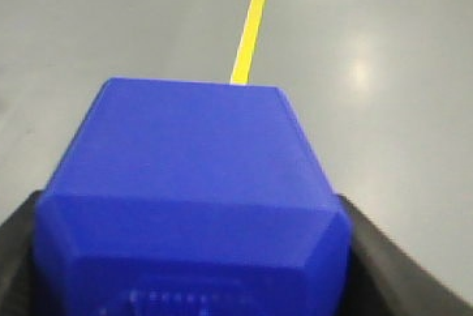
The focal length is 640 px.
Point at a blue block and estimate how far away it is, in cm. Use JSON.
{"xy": [189, 217], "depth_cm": 9.1}
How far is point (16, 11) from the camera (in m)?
2.57
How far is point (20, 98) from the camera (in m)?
2.02
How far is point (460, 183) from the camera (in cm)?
169.9
